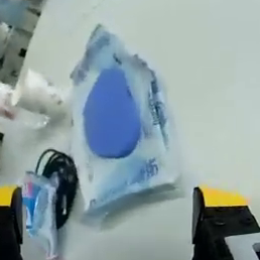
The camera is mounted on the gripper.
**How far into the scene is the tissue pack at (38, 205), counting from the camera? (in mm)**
The tissue pack at (38, 205) sits about 215 millimetres away.

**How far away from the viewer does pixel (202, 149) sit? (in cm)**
14.7 centimetres from the camera.

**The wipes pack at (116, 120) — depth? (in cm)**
I'd estimate 21.0 centimetres.

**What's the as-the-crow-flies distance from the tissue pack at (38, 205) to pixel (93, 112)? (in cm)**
They're about 12.7 centimetres apart.

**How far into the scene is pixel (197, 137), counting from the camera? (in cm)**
I'd estimate 15.3 centimetres.

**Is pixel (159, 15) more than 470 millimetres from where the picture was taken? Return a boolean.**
false

